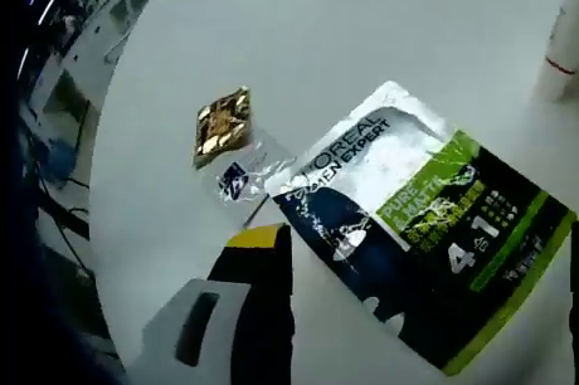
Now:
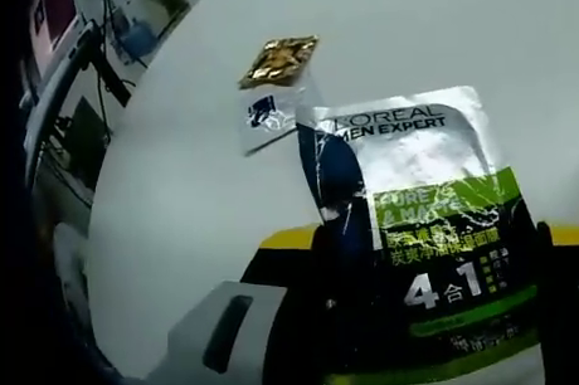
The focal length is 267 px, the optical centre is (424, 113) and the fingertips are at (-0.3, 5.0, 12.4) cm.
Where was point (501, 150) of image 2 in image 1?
[444, 117]
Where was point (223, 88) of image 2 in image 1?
[180, 176]
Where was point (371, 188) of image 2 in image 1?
[371, 208]
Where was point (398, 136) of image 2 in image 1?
[361, 156]
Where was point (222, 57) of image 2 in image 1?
[160, 145]
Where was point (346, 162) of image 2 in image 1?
[336, 202]
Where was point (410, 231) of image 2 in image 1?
[420, 221]
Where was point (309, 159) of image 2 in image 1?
[299, 221]
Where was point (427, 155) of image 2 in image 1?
[392, 157]
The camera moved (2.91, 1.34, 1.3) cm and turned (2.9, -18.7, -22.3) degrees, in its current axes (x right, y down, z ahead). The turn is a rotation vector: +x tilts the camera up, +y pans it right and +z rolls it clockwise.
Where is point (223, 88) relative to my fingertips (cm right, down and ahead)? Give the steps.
In image 1: (180, 176)
Lens distortion: too large to triangulate
Depth ≈ 19.0 cm
Right of the camera ≈ -18.2 cm
Down from the camera ≈ -2.3 cm
Offset = (right, down, depth) − fingertips = (-18.2, -2.3, 19.0) − (-0.3, 5.0, 12.4) = (-17.9, -7.3, 6.6) cm
Between the fingers? no
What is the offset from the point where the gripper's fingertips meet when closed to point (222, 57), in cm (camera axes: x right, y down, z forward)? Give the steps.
In image 1: (160, 145)
Lens distortion: too large to triangulate
Depth ≈ 22.1 cm
Right of the camera ≈ -21.8 cm
Down from the camera ≈ -6.1 cm
Offset = (right, down, depth) − fingertips = (-21.8, -6.1, 22.1) − (-0.3, 5.0, 12.4) = (-21.5, -11.1, 9.7) cm
Between the fingers? no
